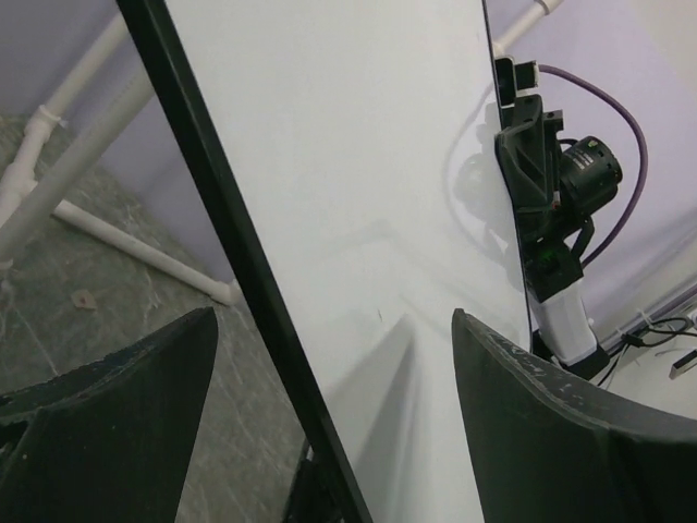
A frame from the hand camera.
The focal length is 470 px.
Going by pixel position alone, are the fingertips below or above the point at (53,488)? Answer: above
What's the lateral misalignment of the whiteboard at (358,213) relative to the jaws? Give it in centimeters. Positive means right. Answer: 0.8
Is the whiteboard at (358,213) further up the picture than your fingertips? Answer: yes
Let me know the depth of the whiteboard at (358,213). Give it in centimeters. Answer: 12.9
